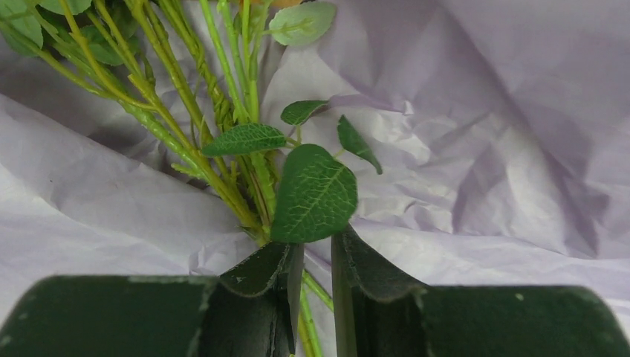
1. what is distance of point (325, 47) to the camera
approx. 0.148 m
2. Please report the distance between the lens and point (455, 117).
approx. 0.132 m
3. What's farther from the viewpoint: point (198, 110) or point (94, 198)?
point (198, 110)
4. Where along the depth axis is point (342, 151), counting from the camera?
approx. 0.157 m
